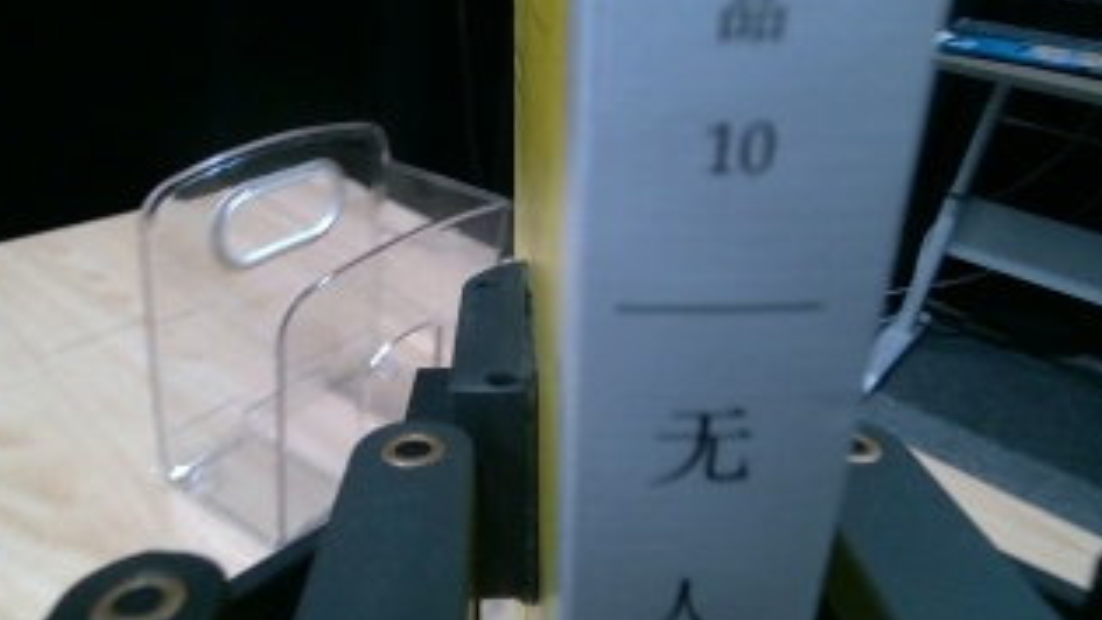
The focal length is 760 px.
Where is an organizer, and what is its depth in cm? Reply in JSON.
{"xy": [316, 243], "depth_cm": 38.2}
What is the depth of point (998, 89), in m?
1.572
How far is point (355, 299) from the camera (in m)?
0.303
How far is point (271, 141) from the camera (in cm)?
34.0
